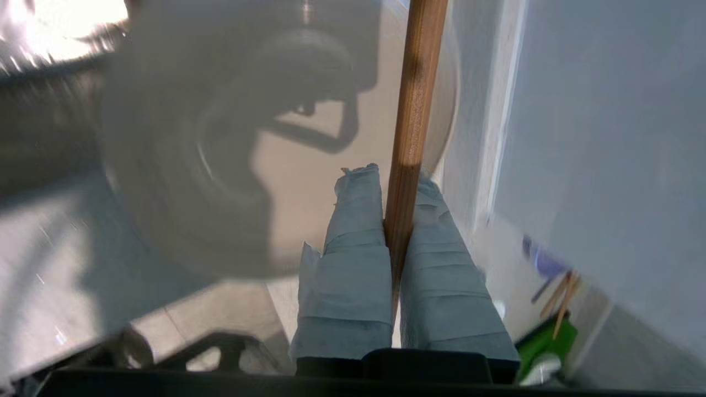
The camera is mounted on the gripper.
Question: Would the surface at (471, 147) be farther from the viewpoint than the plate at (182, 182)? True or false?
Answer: true

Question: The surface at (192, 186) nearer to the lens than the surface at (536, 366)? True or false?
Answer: true

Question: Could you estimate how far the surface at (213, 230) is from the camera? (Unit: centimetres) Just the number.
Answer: 24

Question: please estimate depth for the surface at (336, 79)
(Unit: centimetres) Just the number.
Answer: 23

